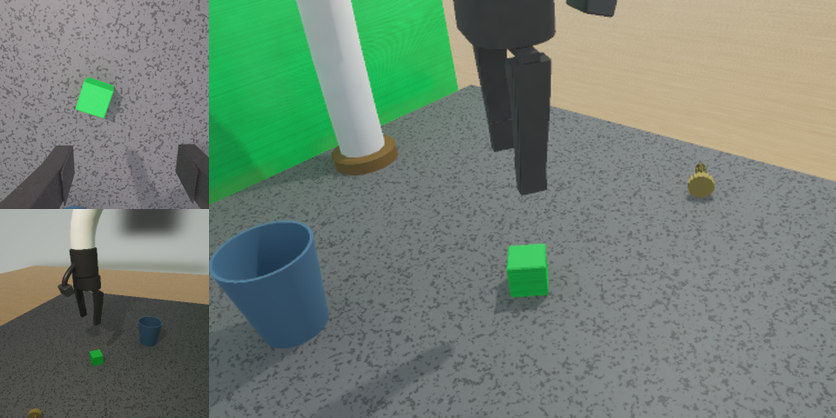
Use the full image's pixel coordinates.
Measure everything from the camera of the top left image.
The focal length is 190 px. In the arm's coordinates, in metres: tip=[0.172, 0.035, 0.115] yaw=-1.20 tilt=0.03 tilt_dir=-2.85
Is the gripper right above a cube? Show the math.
Cube: at (95, 97)
Where the gripper would land: (118, 96)
Error right in the image ≈ -0.028 m
Error up in the image ≈ 0.009 m
Image right, in the arm's axes = (cos(yaw), sin(yaw)) = (cos(-1.20), sin(-1.20)) = (0.362, -0.932)
Image up, in the arm's axes = (-sin(yaw), cos(yaw)) = (0.932, 0.362)
Move = error right × image right + error up × image up = -0.028 × (0.362, -0.932) + 0.009 × (0.932, 0.362) = (-0.002, 0.029) m
Target = tip + move = (0.172, 0.035) + (-0.002, 0.029) = (0.170, 0.064) m
Distance to move = √((-0.002)² + 0.029²) = 0.029 m
Lined up (within 0.02 m)? 0.029 ≥ 0.02, so no
